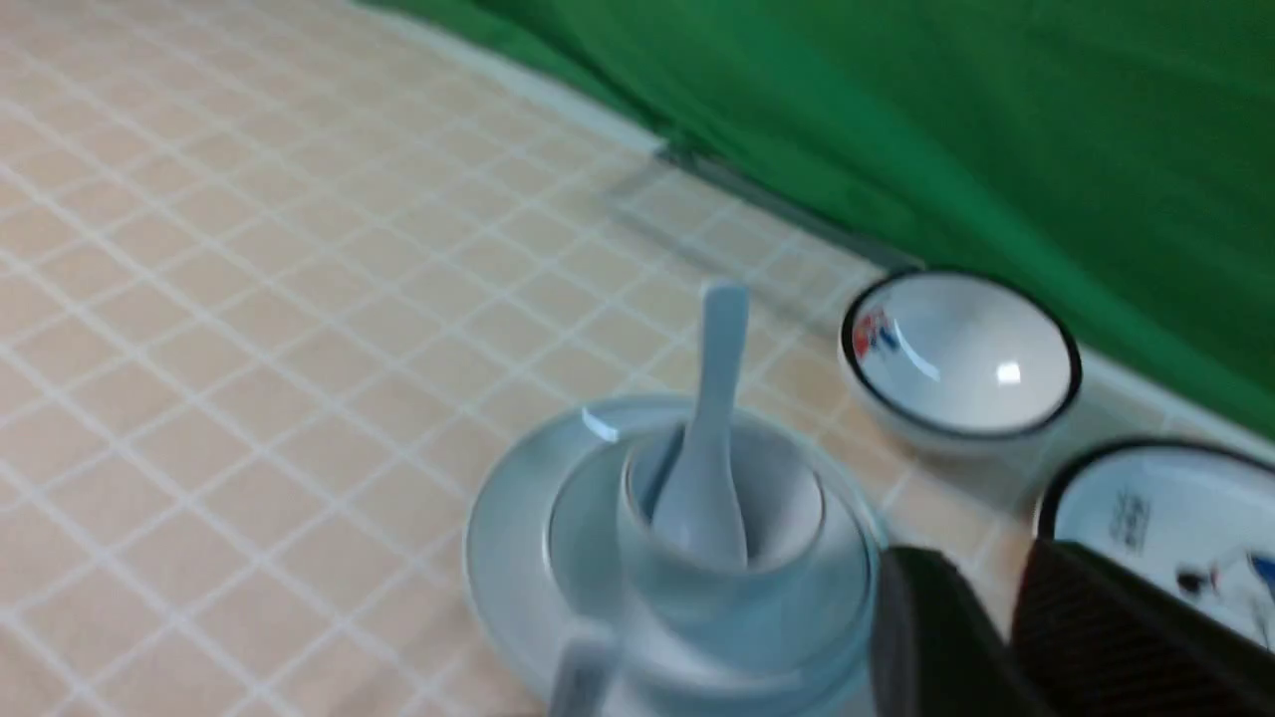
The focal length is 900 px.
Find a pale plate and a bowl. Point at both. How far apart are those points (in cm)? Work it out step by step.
Pale plate: pixel (524, 610), depth ≈ 36.5 cm
Bowl: pixel (958, 352), depth ≈ 47.1 cm
Gap across the image ≈ 23.6 cm
Depth gap = 47.1 - 36.5 = 10.6 cm
Distance = sqrt(gap across the image^2 + depth gap^2) = sqrt(23.6^2 + 10.6^2) = 25.9 cm
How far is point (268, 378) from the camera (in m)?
0.445
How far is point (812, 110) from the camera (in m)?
0.564
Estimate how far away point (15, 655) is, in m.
0.339
